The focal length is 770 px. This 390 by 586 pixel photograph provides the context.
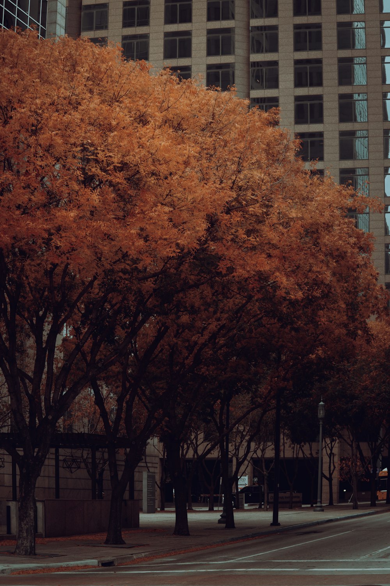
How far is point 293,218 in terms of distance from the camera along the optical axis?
68.2 ft

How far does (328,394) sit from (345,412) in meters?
2.18

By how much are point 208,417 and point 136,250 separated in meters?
20.6

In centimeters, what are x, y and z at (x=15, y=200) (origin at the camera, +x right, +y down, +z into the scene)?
(-392, -201, 1678)

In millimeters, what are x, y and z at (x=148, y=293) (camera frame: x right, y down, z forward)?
(-1233, 10, 20547)

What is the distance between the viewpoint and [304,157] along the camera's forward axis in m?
70.4

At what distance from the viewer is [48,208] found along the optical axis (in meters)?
17.4

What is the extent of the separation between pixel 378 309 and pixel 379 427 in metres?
25.1

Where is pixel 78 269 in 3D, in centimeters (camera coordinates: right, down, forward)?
(-284, -58, 1869)

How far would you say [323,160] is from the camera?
72000 millimetres

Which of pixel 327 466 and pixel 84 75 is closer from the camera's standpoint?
pixel 84 75

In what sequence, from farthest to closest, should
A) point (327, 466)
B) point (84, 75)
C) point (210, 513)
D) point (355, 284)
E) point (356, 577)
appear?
point (327, 466) → point (210, 513) → point (355, 284) → point (84, 75) → point (356, 577)

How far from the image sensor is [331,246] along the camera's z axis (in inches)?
874

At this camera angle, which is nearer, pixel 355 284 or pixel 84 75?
pixel 84 75

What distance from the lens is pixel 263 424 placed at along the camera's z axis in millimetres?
51500

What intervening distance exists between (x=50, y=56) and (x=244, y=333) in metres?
12.0

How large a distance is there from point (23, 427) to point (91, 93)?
360 inches

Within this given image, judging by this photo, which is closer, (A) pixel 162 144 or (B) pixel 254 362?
(A) pixel 162 144

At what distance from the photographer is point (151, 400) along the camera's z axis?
29.9m

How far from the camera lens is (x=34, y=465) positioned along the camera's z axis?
2112cm

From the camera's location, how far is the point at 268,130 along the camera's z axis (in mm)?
22391

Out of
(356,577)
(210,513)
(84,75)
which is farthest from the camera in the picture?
(210,513)

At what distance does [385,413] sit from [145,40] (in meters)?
46.6
